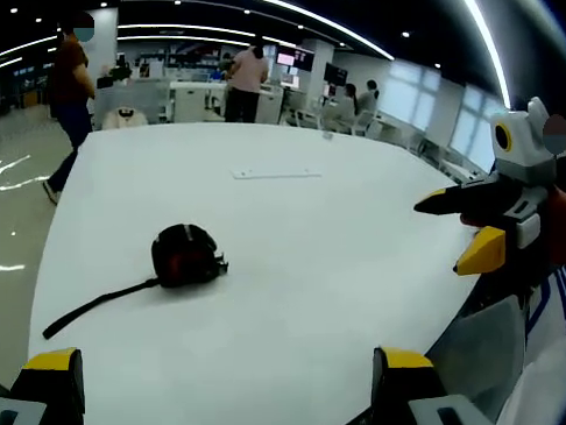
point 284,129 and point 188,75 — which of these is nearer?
point 284,129

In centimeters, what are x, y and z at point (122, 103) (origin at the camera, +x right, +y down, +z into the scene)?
(-102.6, -77.1, 128.5)

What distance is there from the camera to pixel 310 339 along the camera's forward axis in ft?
0.98

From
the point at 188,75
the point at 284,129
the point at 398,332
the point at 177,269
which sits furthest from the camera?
the point at 188,75

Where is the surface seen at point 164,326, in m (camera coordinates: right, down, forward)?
(-0.141, 0.140, 0.253)

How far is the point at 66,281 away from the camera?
0.24 m

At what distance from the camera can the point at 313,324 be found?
1.050 feet

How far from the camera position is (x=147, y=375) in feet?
0.64

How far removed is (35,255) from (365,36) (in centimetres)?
653.6

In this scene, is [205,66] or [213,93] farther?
[205,66]

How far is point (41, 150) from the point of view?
6.700 ft

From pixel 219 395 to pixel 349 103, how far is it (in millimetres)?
4357

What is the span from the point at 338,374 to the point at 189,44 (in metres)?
6.86

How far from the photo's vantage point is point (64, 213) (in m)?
0.35

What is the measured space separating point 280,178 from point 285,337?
1.524 ft

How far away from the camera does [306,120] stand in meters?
4.24

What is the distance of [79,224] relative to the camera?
340 millimetres

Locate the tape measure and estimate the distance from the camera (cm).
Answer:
(185,255), 28.5 cm
